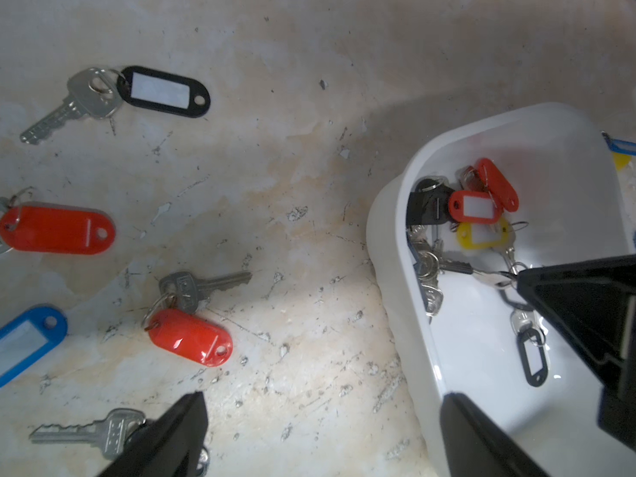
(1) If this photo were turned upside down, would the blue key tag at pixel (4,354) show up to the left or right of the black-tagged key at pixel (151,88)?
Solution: right
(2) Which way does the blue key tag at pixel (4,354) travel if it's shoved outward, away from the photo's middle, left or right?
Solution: left
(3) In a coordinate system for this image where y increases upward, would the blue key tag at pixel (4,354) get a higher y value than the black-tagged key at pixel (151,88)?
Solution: no
